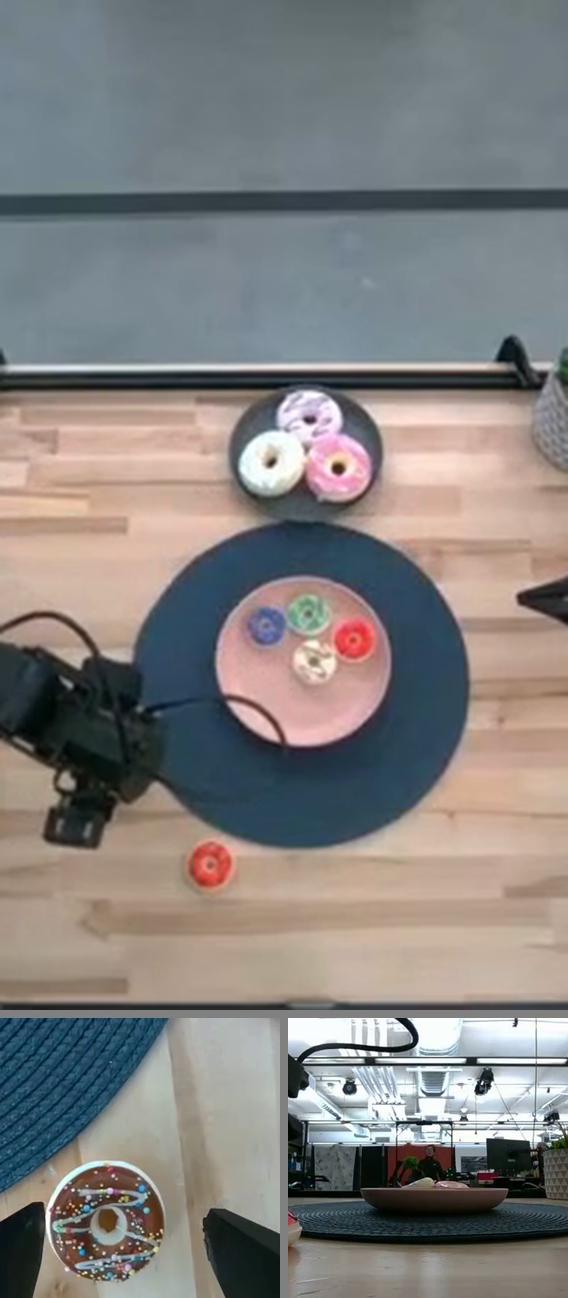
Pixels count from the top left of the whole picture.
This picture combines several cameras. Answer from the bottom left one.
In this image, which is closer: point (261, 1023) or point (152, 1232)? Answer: point (152, 1232)
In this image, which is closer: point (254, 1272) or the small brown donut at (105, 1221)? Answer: point (254, 1272)
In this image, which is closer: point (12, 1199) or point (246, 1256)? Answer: point (246, 1256)
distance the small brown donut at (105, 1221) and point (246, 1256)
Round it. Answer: about 0.06 m
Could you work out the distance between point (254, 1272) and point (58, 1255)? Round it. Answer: about 0.07 m
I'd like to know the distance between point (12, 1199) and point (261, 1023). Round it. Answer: about 0.13 m
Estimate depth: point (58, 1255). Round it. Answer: about 0.11 m
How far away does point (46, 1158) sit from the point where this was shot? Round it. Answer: about 0.12 m
